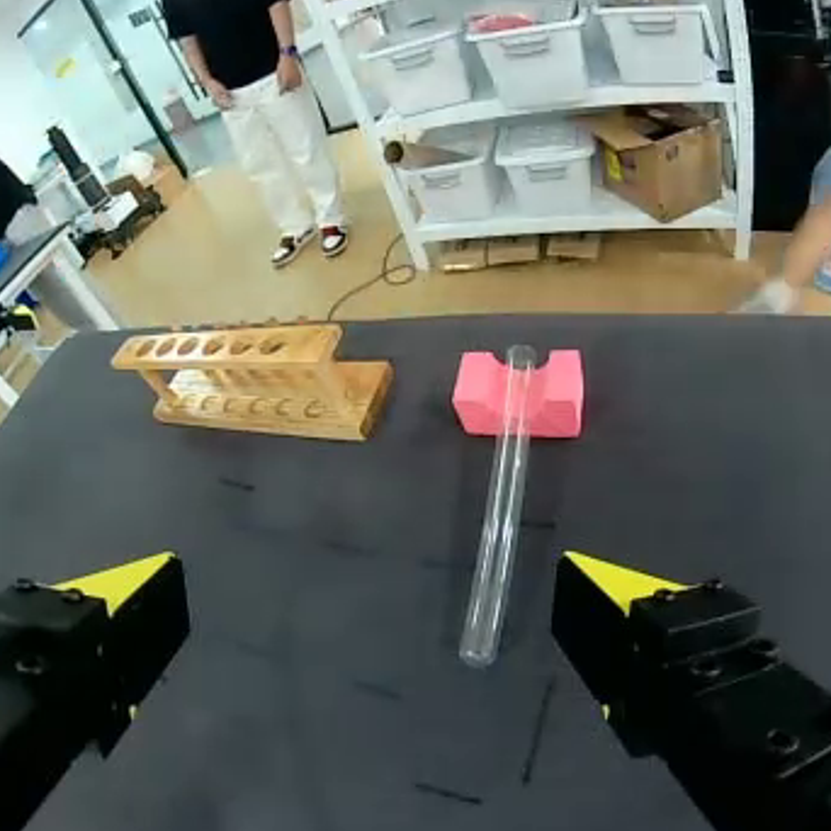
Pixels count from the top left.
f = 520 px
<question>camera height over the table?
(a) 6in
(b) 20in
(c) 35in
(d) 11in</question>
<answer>d</answer>
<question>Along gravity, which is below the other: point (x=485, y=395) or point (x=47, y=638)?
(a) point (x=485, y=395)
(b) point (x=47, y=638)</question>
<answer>a</answer>
